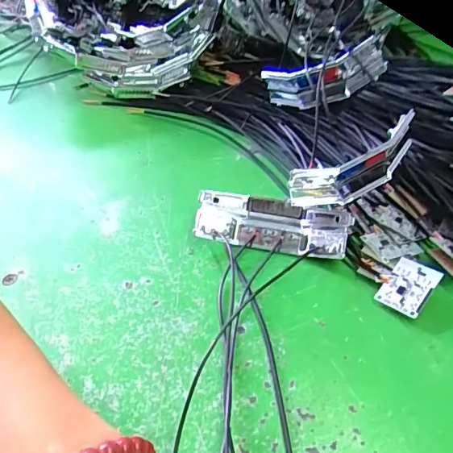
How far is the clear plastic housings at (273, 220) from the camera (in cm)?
30.6
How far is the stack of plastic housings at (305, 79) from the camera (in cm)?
37.1
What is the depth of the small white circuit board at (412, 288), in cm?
26.8
